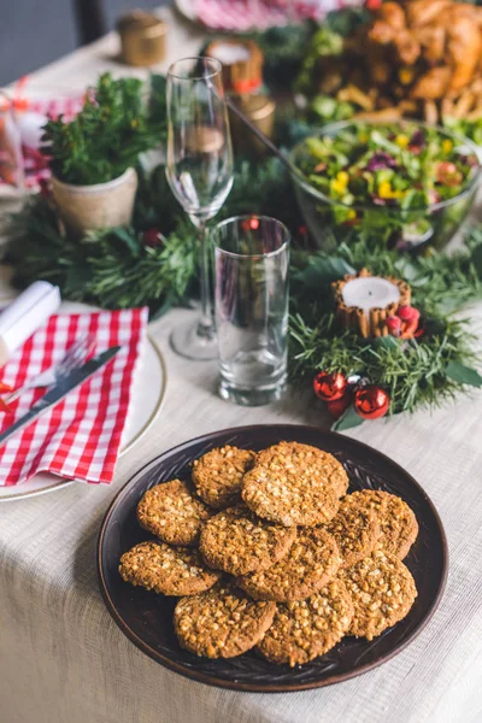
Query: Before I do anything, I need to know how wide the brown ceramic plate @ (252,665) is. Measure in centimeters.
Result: 24.9 centimeters.
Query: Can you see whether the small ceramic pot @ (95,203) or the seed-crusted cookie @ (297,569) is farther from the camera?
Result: The small ceramic pot.
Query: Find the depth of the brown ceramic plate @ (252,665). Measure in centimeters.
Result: 81.6 centimeters.
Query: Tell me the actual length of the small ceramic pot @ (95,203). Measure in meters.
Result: 0.075 meters.
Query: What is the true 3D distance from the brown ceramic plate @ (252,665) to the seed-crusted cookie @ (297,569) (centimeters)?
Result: 7.3 centimeters.
